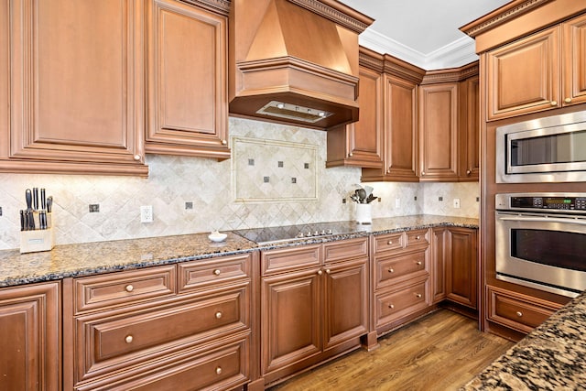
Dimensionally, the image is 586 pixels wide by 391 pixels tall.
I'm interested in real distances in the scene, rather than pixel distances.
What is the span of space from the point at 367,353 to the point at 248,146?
1950 millimetres

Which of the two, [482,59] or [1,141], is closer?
[1,141]

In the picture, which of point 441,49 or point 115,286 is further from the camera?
point 441,49

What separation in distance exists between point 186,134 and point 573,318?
1.89 meters

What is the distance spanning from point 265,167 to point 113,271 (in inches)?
57.3

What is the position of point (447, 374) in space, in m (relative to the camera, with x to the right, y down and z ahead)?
(1.09, 1.27, 2.01)

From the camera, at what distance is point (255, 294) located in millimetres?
1759

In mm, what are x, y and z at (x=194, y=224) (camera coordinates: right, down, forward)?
(-757, 225, 2180)

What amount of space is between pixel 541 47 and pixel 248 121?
7.63 ft

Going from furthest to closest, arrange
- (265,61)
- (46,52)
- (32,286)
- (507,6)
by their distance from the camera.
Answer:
(507,6), (265,61), (46,52), (32,286)

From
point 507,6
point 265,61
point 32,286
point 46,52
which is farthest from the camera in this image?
point 507,6

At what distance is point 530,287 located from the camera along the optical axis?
7.29 ft

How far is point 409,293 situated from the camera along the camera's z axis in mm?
2656

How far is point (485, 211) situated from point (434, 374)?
1403mm

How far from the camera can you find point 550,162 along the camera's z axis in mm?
2098

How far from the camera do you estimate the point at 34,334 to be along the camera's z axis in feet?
3.94

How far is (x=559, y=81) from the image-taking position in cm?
205

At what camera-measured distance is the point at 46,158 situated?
1.42 meters

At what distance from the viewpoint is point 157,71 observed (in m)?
1.72

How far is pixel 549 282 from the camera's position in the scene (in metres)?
2.12

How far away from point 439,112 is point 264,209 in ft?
7.51

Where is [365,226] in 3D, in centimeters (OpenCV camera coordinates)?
(67, 29, 260)

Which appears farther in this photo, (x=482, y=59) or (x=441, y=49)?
(x=441, y=49)
